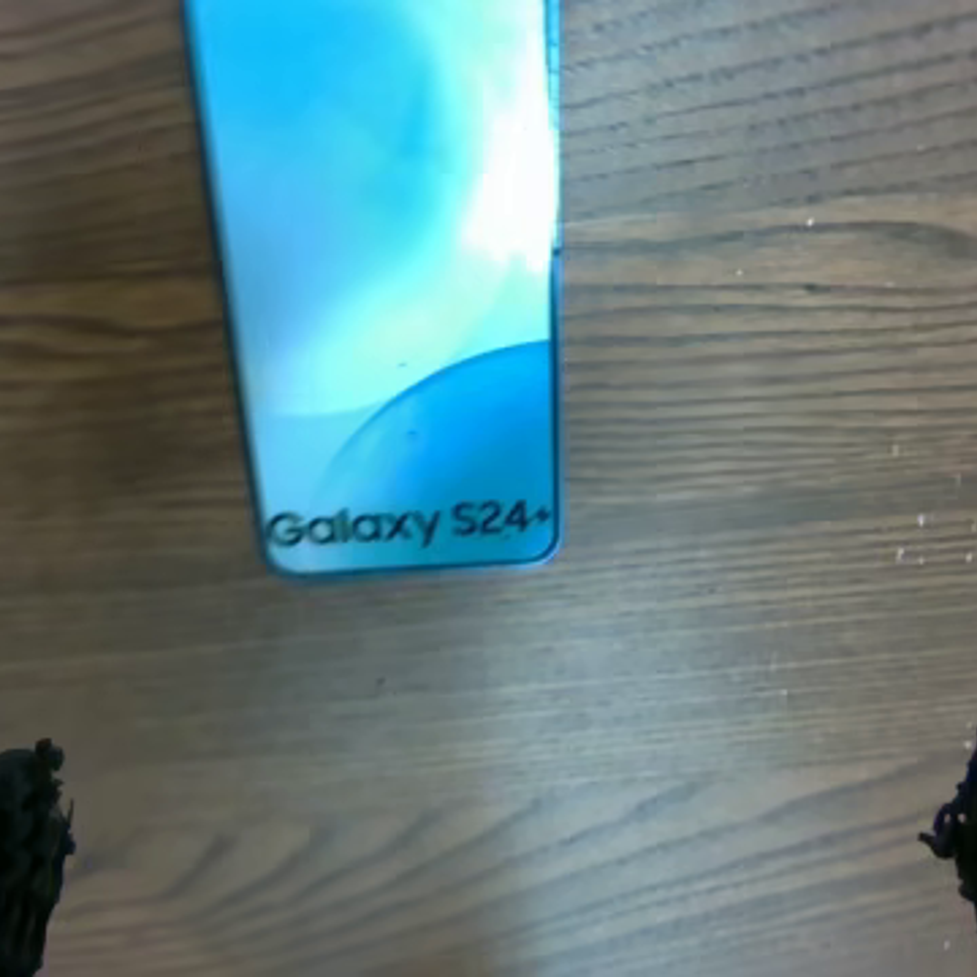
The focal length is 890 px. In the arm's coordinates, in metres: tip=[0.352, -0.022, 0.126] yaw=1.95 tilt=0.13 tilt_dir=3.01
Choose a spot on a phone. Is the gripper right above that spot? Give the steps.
Phone: at (378, 99)
Spot straight below the gripper: (451, 456)
Offset right in the picture: about -0.015 m
Offset up in the picture: about 0.078 m
Picture right, in the arm's axes = (cos(yaw), sin(yaw)) = (cos(1.95), sin(1.95)) = (-0.370, 0.929)
Picture up, in the arm's axes = (-sin(yaw), cos(yaw)) = (-0.929, -0.370)
Move = offset right * picture right + offset up * picture up = -0.015 * (-0.370, 0.929) + 0.078 * (-0.929, -0.370) = (-0.067, -0.043) m
Goal = tip + move = (0.352, -0.022) + (-0.067, -0.043) = (0.285, -0.065) m
Length of the move = sqrt((-0.067)^2 + (-0.043)^2) = 0.080 m
Lined up (within 0.02 m)? 0.080 >= 0.02, so no
